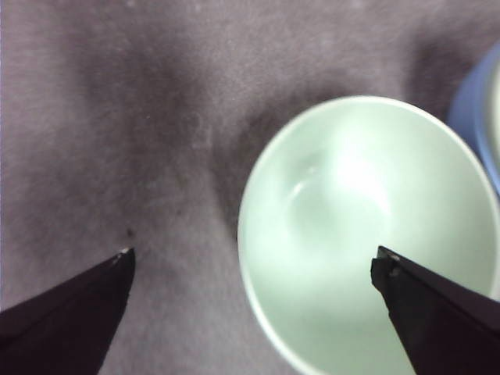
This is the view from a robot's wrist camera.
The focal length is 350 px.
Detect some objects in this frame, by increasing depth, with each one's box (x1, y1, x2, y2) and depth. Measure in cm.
blue cup: [447, 42, 500, 194], 20.4 cm
light green bowl: [238, 97, 500, 375], 22.3 cm

